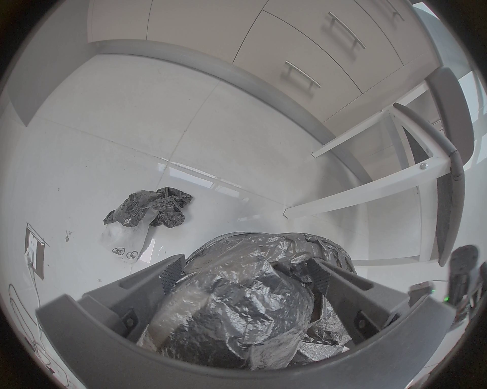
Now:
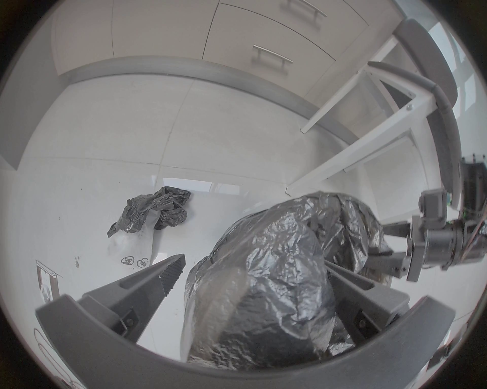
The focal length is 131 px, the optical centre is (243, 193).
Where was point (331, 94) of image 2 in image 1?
[350, 126]
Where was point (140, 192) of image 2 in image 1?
[143, 186]
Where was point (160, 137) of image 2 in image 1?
[174, 133]
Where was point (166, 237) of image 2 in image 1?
[159, 235]
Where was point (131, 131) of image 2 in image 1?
[147, 120]
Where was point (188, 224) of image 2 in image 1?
[183, 226]
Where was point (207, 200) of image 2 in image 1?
[206, 207]
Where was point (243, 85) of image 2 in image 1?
[266, 97]
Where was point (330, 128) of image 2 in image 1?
[341, 157]
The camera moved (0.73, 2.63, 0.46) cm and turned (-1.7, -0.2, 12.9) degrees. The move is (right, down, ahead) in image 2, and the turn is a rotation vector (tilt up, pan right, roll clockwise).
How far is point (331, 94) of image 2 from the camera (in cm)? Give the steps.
Match in image 1: (350, 126)
Lens distortion: too large to triangulate
Estimated depth ≈ 43.8 cm
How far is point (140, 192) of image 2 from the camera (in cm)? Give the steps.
Match in image 1: (143, 186)
Lens distortion: too large to triangulate
Estimated depth ≈ 25.4 cm
